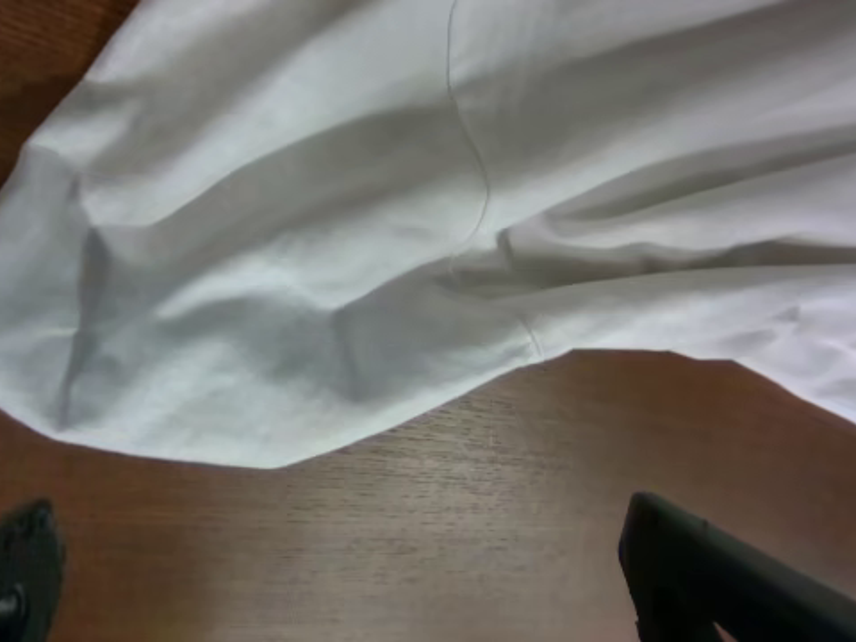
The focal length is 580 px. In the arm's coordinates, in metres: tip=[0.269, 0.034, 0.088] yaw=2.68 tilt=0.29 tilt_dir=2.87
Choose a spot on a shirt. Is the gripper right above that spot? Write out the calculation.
Shirt: at (398, 232)
Spot straight below the gripper: (255, 313)
Gap right in the image: about 0.045 m
Gap up in the image: about 0.025 m
Image right, in the arm's axes = (cos(yaw), sin(yaw)) = (cos(2.68), sin(2.68)) = (-0.895, 0.445)
Image up, in the arm's axes = (-sin(yaw), cos(yaw)) = (-0.445, -0.895)
Move = gap right * image right + gap up * image up = 0.045 * (-0.895, 0.445) + 0.025 * (-0.445, -0.895) = (-0.051, -0.002) m
New position = tip + move = (0.269, 0.034) + (-0.051, -0.002) = (0.218, 0.032) m
Length of the move = sqrt((-0.051)^2 + (-0.002)^2) = 0.051 m
Lined up (within 0.02 m)? 0.051 >= 0.02, so no
